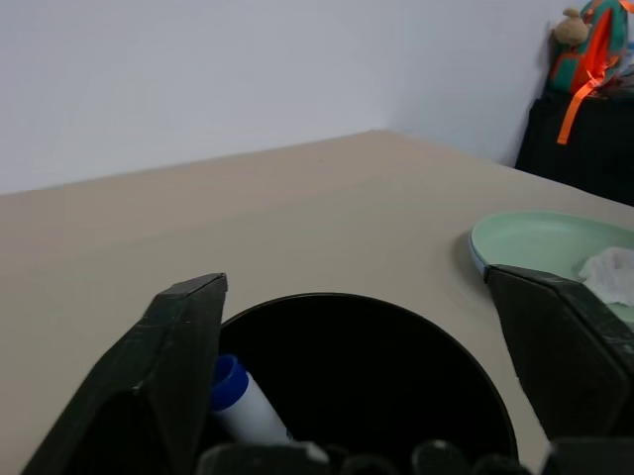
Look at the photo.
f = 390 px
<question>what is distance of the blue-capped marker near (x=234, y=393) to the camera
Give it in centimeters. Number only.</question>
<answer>12.9</answer>
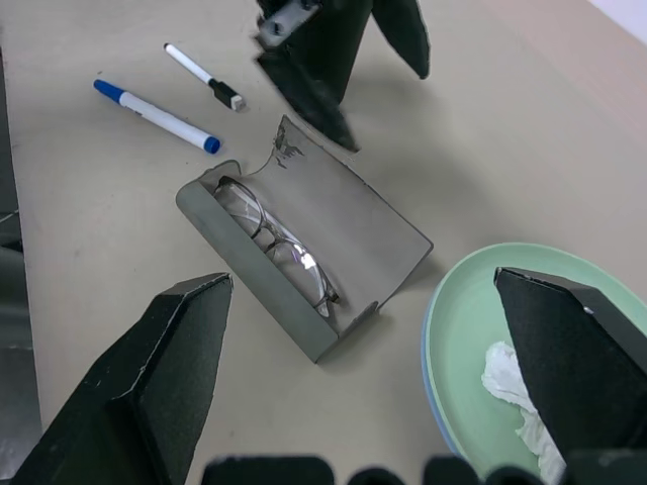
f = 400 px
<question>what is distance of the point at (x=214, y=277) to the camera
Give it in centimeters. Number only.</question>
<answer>10.0</answer>
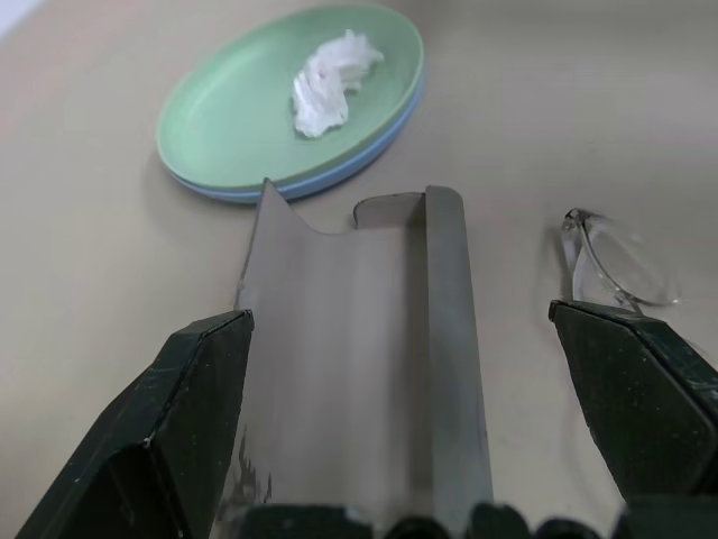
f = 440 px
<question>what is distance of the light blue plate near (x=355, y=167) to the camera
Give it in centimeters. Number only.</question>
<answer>27.3</answer>
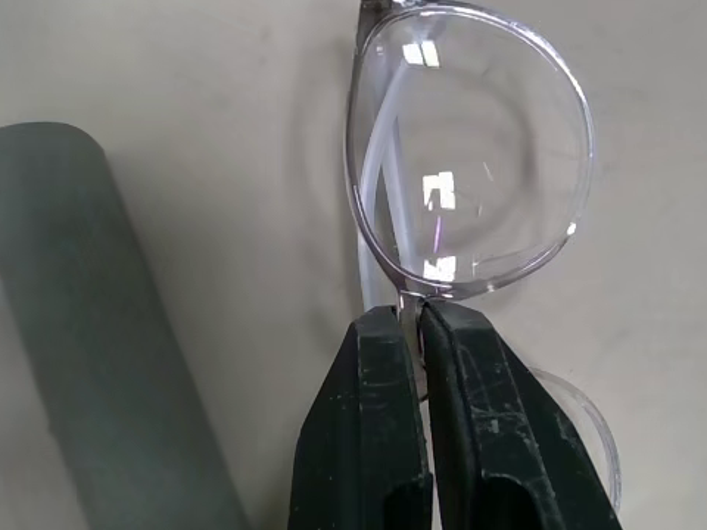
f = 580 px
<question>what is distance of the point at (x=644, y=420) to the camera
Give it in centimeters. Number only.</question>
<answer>13.1</answer>
